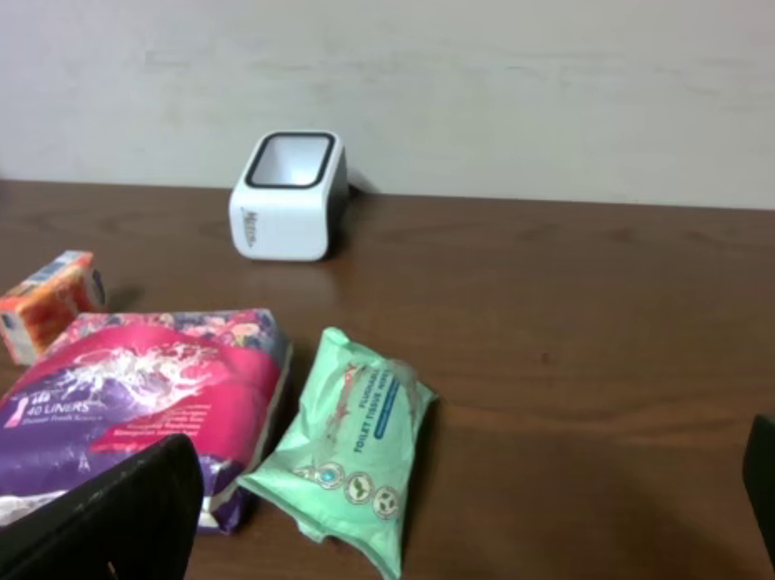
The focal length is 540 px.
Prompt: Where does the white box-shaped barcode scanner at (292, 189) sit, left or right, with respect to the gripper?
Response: left

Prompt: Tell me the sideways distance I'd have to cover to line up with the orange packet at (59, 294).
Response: left: 0.269 meters

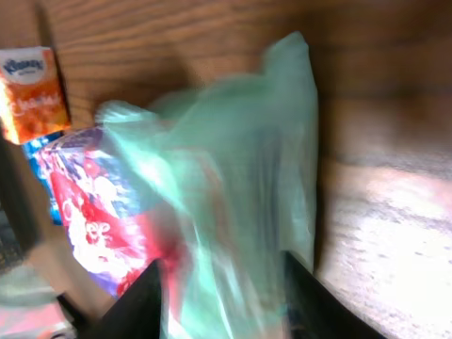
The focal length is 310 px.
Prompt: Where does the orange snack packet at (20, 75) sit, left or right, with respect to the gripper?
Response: left

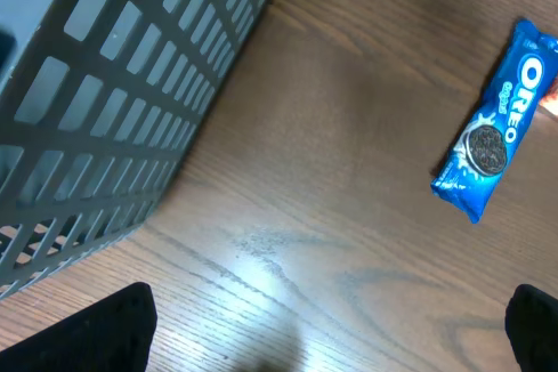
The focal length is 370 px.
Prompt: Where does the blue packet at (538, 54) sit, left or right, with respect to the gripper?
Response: right

